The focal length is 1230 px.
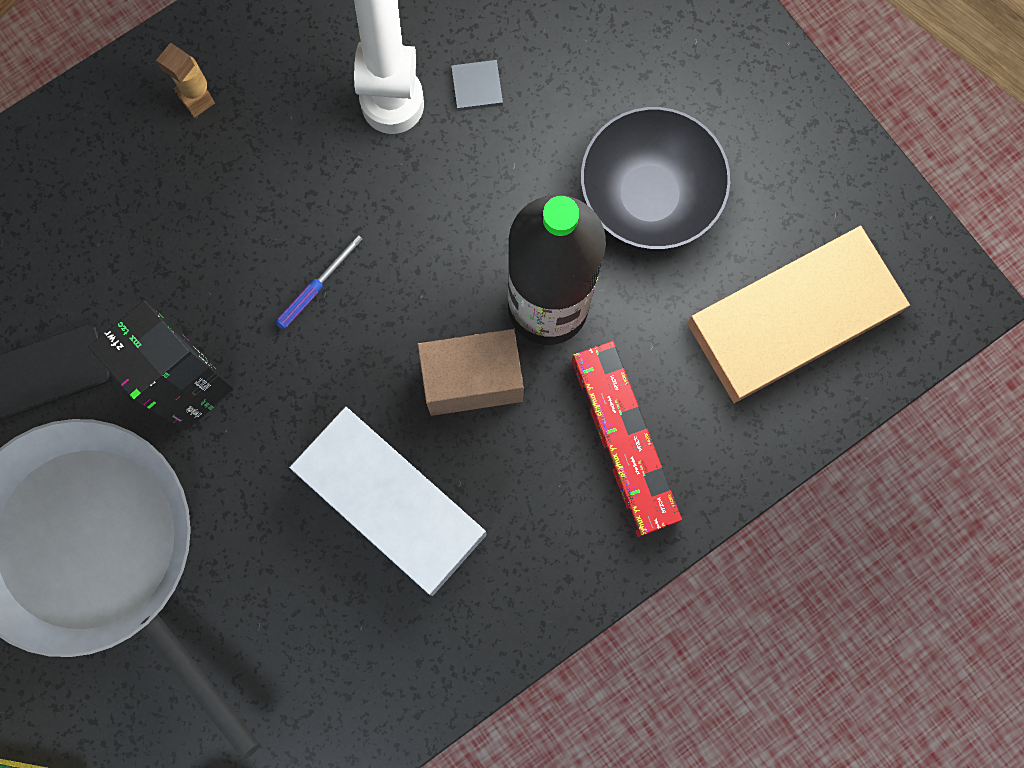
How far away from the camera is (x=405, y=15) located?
1.404m

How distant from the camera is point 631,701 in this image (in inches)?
76.54

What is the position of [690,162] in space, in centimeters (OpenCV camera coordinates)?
(19.7, -24.4, 135.7)

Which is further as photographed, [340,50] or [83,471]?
[340,50]

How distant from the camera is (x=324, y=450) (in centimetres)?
124.8

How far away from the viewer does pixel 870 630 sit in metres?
1.967

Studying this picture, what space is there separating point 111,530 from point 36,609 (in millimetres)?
109

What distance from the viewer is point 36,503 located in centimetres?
129.3

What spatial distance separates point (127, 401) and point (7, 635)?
265mm

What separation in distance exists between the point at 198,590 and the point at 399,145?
1.738 feet

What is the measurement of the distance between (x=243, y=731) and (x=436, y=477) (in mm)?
319

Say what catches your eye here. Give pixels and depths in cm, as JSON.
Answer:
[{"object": "bottle", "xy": [553, 267], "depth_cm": 108.4}, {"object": "cube", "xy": [175, 62], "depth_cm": 128.7}]

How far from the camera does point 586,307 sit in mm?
1243

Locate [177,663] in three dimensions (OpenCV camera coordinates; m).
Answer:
(-0.330, 0.276, 1.214)

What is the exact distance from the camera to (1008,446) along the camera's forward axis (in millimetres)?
2024

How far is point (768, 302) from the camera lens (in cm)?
130.8

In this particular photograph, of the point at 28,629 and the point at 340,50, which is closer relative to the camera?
the point at 28,629

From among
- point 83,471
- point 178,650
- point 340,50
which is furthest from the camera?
point 340,50
